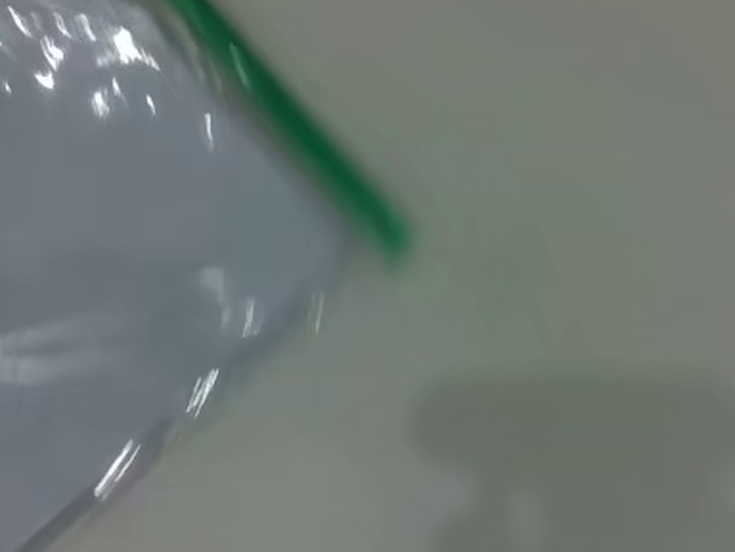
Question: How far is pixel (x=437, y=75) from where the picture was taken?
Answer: 37.3 cm

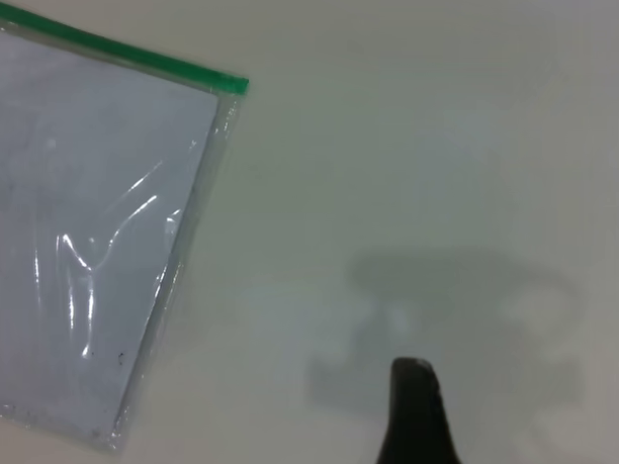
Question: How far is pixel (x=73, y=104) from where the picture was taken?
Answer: 38.7 cm

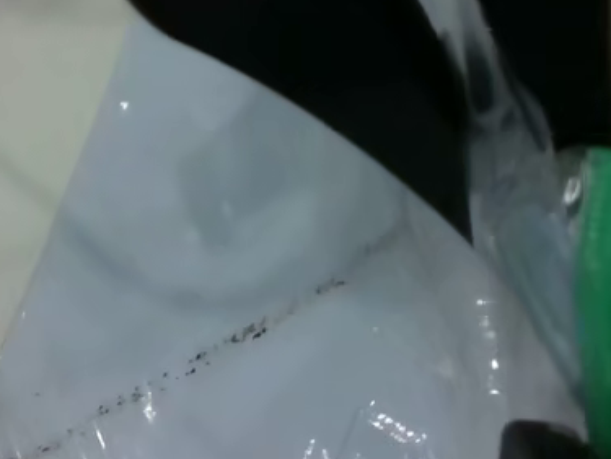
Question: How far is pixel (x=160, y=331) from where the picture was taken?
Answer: 28.1 cm

